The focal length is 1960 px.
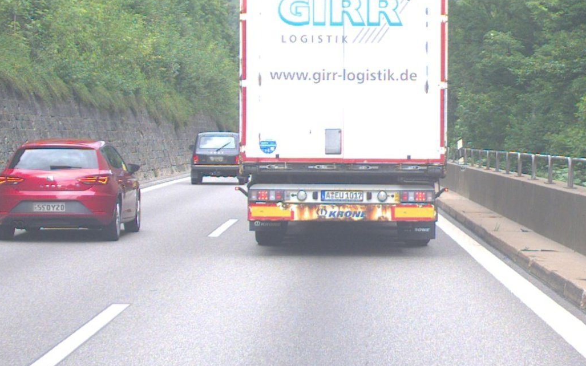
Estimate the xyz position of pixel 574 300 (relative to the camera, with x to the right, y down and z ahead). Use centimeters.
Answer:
(259, 108, 1793)

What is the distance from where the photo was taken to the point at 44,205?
26143 mm

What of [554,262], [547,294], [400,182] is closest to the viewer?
[547,294]

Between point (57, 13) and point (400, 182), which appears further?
point (57, 13)

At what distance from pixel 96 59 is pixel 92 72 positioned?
1343 millimetres

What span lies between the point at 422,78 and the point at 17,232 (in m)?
6.66

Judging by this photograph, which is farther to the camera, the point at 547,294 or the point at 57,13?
the point at 57,13

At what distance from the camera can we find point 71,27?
163ft

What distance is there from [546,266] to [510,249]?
134 inches

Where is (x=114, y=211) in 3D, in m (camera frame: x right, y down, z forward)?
(-2.40, 0.39, 26.35)

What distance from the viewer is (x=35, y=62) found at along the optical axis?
42.9m

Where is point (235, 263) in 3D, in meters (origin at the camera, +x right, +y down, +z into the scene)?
(-0.66, 0.92, 22.43)

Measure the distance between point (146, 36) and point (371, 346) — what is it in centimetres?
5230

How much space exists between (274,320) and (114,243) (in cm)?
1047

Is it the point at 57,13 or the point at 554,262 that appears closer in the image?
the point at 554,262

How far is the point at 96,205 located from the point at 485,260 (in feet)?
18.4

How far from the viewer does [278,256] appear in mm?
23957

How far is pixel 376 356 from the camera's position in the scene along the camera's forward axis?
13229mm

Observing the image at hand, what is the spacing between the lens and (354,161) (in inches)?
918

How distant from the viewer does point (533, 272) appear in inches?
839

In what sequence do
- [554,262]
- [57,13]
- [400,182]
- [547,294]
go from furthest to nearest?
[57,13], [400,182], [554,262], [547,294]

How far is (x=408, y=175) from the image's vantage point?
23605mm

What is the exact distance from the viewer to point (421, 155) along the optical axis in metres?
23.2
